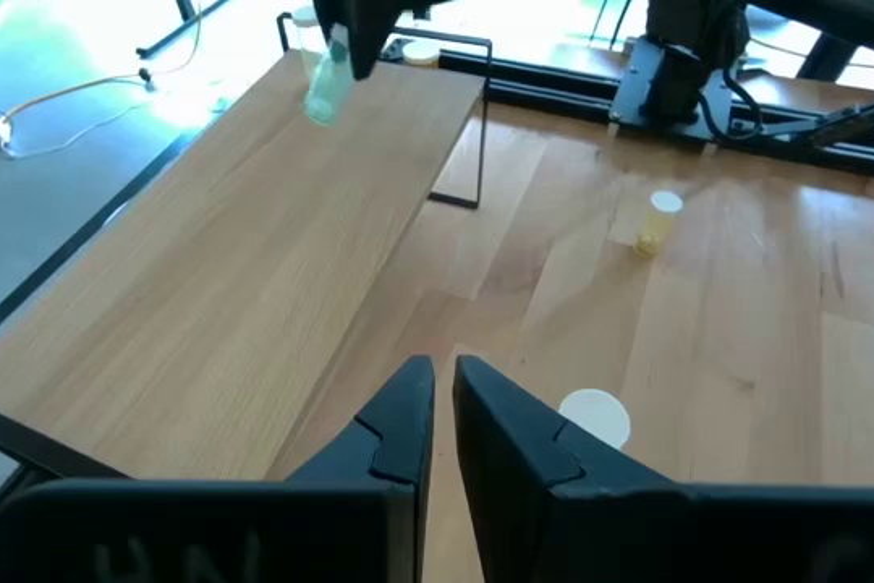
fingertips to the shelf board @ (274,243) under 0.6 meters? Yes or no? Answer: yes
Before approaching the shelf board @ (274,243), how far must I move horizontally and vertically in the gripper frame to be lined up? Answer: left 0.088 meters, down 0.030 meters
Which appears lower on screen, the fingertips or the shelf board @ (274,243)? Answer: the fingertips
